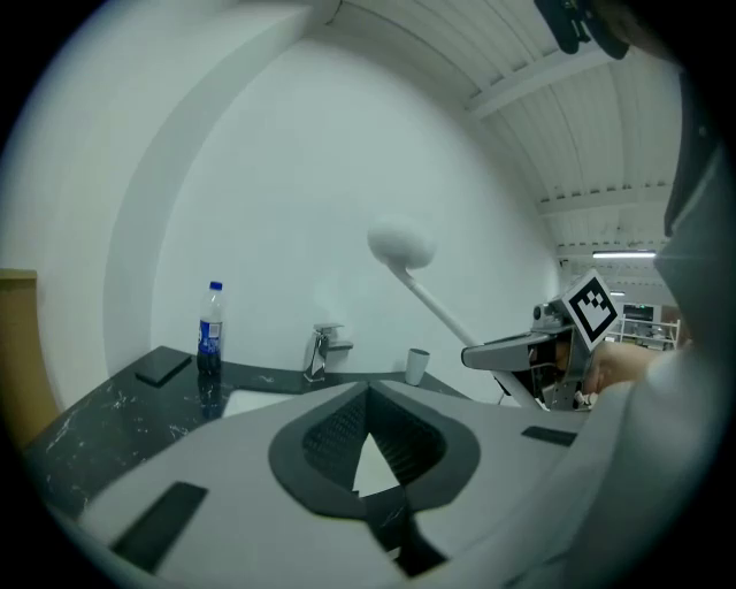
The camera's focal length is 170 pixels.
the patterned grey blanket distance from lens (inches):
Patterned grey blanket not found.
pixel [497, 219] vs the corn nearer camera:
Not visible.
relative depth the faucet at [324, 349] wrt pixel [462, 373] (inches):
-19
